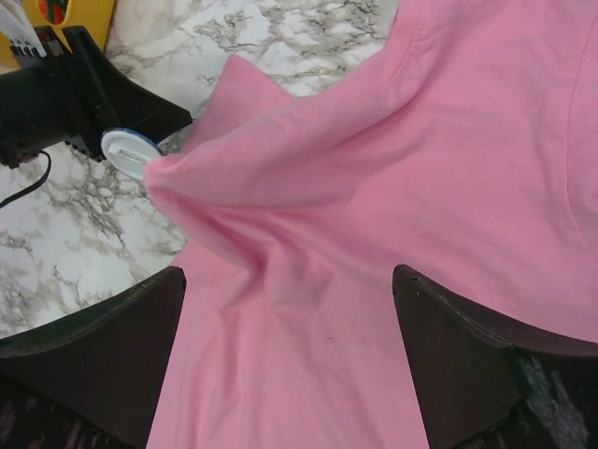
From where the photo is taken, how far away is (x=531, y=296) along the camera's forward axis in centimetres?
24.0

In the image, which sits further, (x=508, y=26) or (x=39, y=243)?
(x=39, y=243)

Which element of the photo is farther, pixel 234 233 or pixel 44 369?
pixel 234 233

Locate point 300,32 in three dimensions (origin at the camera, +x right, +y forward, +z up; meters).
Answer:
(-0.001, 0.339, 0.180)

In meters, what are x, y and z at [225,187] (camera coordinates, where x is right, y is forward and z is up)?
(-0.050, 0.240, 0.025)

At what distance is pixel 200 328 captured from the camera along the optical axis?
36.3 centimetres

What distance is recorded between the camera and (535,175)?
244 mm

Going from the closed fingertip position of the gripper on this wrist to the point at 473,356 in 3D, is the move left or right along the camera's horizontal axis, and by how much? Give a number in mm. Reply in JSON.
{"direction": "right", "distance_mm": 44}

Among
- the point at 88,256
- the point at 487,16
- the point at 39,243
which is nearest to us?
the point at 487,16

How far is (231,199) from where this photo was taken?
0.251 m

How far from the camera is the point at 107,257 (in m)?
0.435

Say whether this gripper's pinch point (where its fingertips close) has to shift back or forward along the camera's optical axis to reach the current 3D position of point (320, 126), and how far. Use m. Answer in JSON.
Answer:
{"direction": "forward", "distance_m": 0.103}

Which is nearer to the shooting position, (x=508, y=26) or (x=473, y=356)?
(x=473, y=356)

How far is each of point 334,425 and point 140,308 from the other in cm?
24.0

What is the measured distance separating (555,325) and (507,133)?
0.132 meters

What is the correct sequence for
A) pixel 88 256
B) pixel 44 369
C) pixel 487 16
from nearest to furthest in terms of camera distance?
pixel 44 369 < pixel 487 16 < pixel 88 256

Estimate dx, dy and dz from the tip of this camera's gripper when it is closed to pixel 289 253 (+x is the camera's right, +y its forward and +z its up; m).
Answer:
(-0.004, 0.157, -0.002)

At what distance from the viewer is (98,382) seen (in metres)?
0.087

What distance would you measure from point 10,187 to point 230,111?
1.358 ft

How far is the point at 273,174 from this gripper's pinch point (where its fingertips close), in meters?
0.118

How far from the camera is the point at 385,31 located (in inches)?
11.88

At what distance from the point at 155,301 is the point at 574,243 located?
250mm

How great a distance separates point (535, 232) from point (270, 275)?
202mm

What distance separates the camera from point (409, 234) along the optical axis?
0.278 meters

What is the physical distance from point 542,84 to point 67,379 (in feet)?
0.992

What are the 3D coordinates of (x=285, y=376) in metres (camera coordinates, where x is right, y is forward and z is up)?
(-0.014, 0.316, -0.129)

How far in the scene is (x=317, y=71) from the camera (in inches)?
12.89
